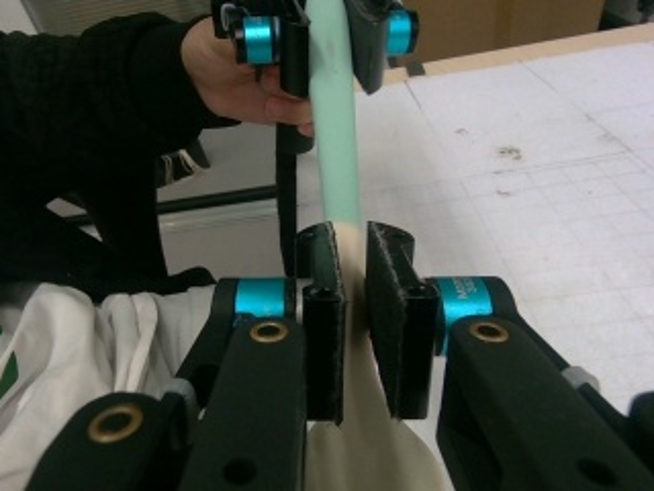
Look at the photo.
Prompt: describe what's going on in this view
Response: A black gripper with blue fittings has its jaws on either side of a pale utensil with a mint green handle. A second, similar gripper is at the handle's far end, with a person's hand next to it. A white work surface with faint grid lines is on the right, and white fabric lies at the lower left.

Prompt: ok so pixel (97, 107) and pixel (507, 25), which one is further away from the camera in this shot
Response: The farther one is pixel (507, 25).

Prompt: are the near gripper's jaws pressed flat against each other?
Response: No, there's a gap between the jaws with a pale utensil in it.

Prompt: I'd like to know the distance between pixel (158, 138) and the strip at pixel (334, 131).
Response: About 280 millimetres apart.

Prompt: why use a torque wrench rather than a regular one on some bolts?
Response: It lets you tighten the bolt to a set torque, so it's neither too loose nor overtightened.

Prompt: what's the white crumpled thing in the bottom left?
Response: It's a piece of white fabric, probably a garment.

